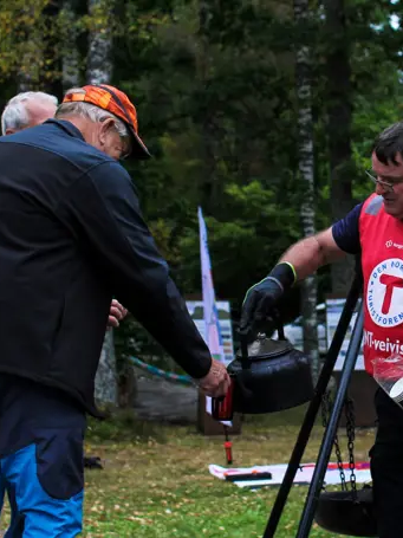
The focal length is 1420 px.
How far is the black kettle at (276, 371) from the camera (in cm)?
481.2
